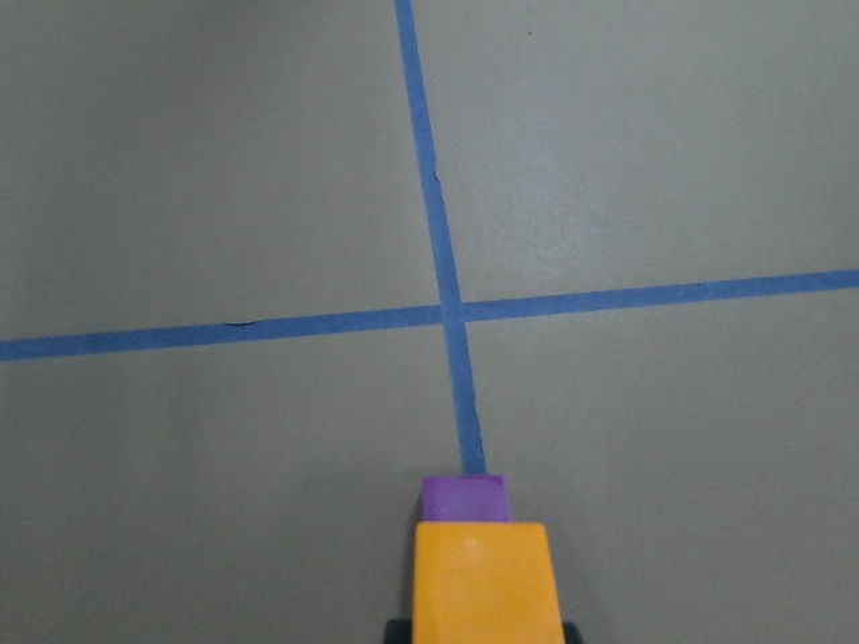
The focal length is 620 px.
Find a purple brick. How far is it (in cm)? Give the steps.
Position in the image: (465, 497)
Edges: (422, 499), (509, 499)
Apparent span = 509 − 422 = 87 px
Real span ≈ 3.2 cm
Depth = focal length × real span ÷ apparent span = 620 × 3.2 ÷ 87 = 22.8 cm
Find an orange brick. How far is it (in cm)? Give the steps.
Position in the image: (483, 580)
Edges: (414, 582), (554, 582)
Apparent span = 554 − 414 = 140 px
Real span ≈ 4.0 cm
Depth = focal length × real span ÷ apparent span = 620 × 4.0 ÷ 140 = 17.7 cm
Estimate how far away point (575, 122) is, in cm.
34.3
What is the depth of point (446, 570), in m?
0.180
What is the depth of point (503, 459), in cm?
25.8
